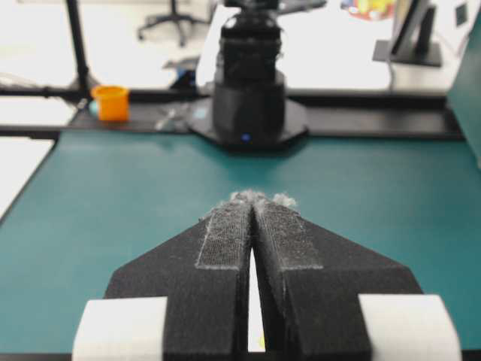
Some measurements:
<question>What would you say the width of the orange cup is?
1) 5 cm
2) 10 cm</question>
<answer>1</answer>
<question>What's the camera's distance to the orange cup?
1) 79 cm
2) 46 cm
3) 137 cm
4) 236 cm</question>
<answer>1</answer>
